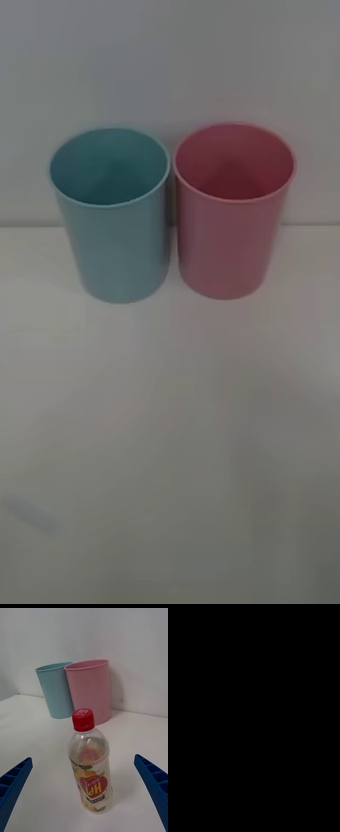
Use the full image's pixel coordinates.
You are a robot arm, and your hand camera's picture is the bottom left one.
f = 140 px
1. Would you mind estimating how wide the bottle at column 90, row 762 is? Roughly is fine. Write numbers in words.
two inches
